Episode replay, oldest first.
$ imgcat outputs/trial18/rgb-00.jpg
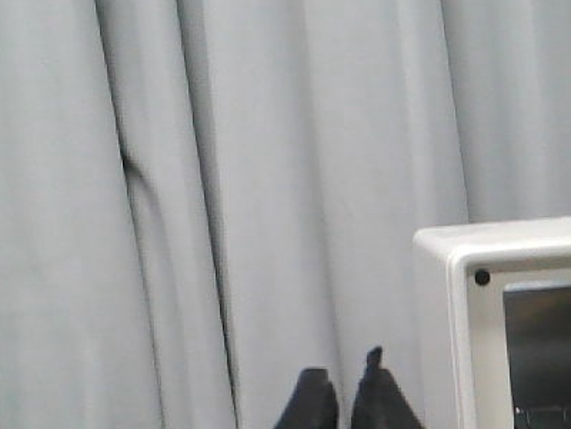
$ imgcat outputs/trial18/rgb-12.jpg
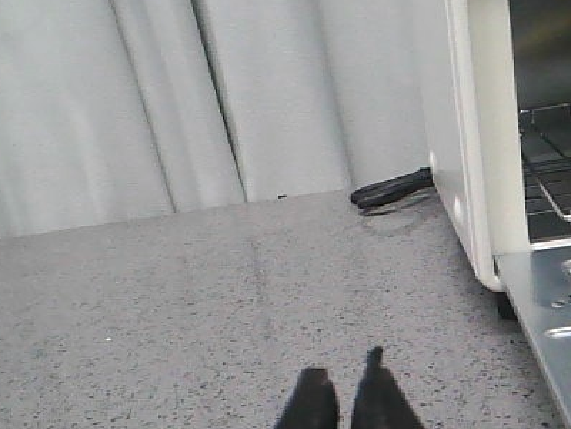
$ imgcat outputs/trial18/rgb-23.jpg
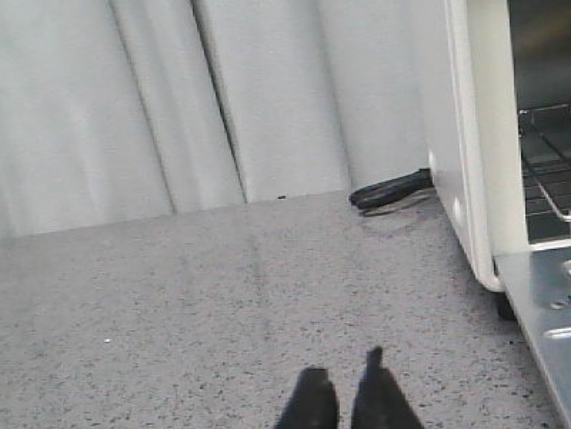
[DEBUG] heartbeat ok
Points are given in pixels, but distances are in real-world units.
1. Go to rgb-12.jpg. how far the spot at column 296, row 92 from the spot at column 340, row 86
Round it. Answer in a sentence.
Measured point to point, the spot at column 296, row 92 and the spot at column 340, row 86 are 0.05 meters apart.
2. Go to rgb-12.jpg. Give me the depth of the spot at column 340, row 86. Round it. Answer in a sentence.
The camera is separated from the spot at column 340, row 86 by 0.67 meters.
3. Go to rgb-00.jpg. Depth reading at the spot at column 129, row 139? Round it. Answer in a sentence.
From the lens, the spot at column 129, row 139 is about 0.72 meters away.
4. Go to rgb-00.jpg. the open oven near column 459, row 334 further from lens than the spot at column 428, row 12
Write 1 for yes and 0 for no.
0
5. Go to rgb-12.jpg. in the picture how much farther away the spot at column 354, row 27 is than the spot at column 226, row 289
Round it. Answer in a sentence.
Measured from the camera, the spot at column 354, row 27 sits behind the spot at column 226, row 289 by 0.17 meters.
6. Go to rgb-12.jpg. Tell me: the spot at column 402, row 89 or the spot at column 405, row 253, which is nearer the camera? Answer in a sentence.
Weighing the spot at column 402, row 89 against the spot at column 405, row 253 for camera distance, the nearer is the spot at column 405, row 253.
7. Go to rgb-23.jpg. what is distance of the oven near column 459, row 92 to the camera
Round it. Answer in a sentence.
The range from the camera to the oven near column 459, row 92 is 0.31 meters.
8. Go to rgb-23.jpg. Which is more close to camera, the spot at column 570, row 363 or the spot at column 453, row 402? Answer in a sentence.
Looking at the spot at column 570, row 363 and the spot at column 453, row 402, what sits nearer the lens is the spot at column 570, row 363.
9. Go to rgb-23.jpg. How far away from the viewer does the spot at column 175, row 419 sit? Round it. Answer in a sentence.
In camera coordinates, the spot at column 175, row 419 has a depth of 0.34 meters.
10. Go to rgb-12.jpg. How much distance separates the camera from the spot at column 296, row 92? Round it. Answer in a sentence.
From the lens, the spot at column 296, row 92 is about 0.66 meters away.
